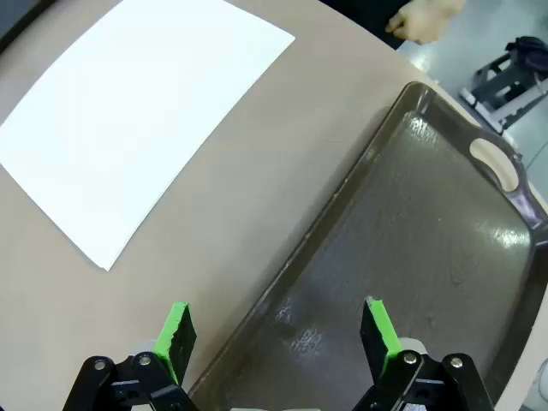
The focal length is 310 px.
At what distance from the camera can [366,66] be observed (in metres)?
0.302

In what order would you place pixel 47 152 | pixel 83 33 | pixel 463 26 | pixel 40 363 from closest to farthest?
pixel 40 363 → pixel 47 152 → pixel 83 33 → pixel 463 26

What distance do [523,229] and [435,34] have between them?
0.371 meters

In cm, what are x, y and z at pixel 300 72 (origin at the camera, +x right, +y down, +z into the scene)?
(2.5, -14.3, 28.7)

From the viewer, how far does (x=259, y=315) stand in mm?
217

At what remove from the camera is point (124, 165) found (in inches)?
9.67

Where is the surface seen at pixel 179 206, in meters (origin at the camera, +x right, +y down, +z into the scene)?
(-0.080, -0.006, 0.247)

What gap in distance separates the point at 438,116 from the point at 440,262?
15.4 cm

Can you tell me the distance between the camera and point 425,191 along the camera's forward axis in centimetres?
27.7

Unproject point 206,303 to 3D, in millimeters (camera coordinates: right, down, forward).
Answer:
(-55, 71, 236)

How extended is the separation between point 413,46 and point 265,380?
6.352 ft

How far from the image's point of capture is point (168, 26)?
277 mm

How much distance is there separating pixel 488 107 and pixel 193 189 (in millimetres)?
2029

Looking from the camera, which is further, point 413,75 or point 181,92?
point 413,75

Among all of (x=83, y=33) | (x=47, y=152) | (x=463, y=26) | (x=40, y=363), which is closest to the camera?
(x=40, y=363)

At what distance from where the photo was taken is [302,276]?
24.3 cm

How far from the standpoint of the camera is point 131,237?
23.6 cm

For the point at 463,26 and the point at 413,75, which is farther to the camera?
the point at 463,26

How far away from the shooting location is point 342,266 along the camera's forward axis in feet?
0.825

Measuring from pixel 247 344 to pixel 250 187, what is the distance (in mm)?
128

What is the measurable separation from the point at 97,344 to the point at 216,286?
4.69 inches

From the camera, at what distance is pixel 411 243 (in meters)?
0.265

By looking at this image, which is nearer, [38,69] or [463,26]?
[38,69]
